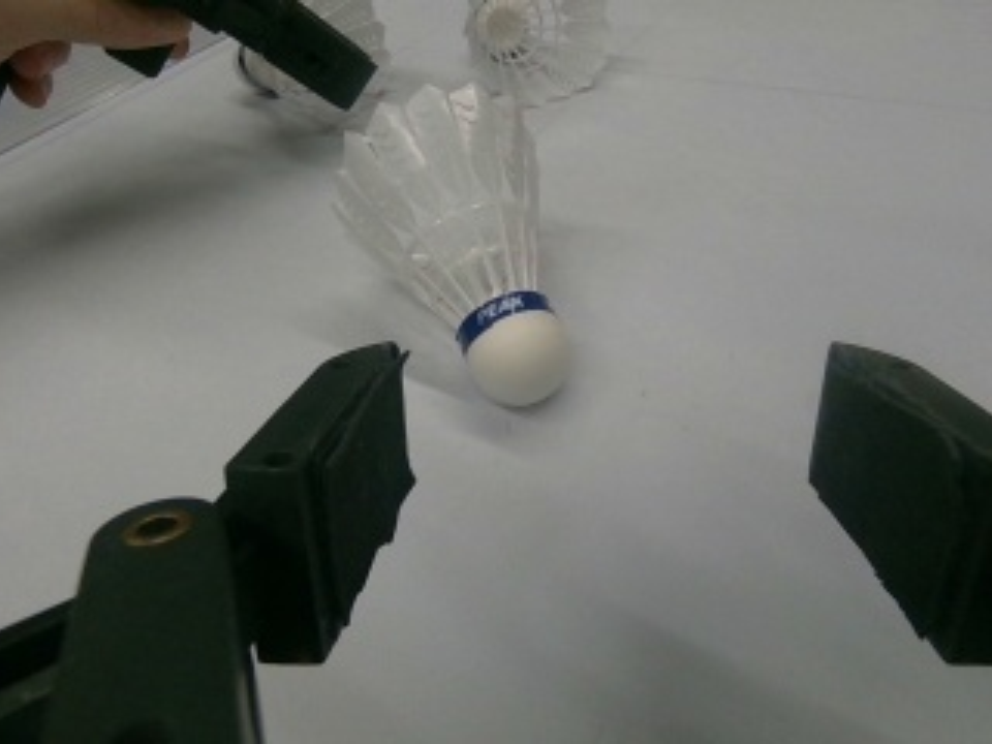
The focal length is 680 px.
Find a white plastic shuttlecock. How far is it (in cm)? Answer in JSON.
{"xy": [435, 175], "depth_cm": 17.2}
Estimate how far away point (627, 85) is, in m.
0.295
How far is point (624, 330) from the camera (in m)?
0.190
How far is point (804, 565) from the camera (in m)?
0.137
